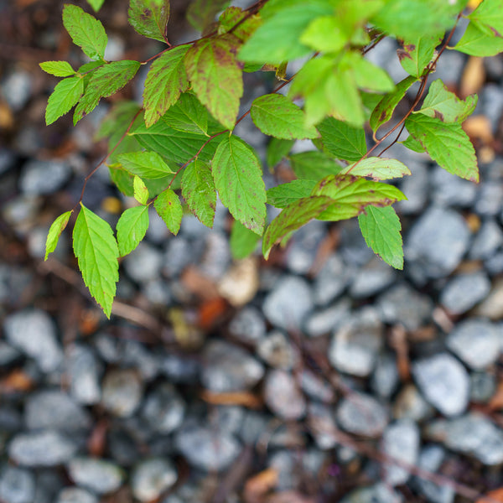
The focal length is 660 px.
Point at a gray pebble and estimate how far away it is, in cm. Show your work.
Pixel: (438, 241)
Opposite edges: (424, 272), (451, 210)
Span in the image = √((451 − 424)² + (272 − 210)²) = 68 px
Actual span ≈ 4.3 cm
Depth = focal length × actual span / span in the image = 660 × 4.3 / 68 = 41.7 cm
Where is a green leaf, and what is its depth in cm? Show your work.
Pixel: (96, 256)
Opposite edges: (80, 203), (109, 317)
Span in the image = √((109 − 80)² + (317 − 203)²) = 118 px
Actual span ≈ 3.9 cm
Depth = focal length × actual span / span in the image = 660 × 3.9 / 118 = 21.8 cm
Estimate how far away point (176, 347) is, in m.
0.432
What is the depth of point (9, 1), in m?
0.466
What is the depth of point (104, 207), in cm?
44.3
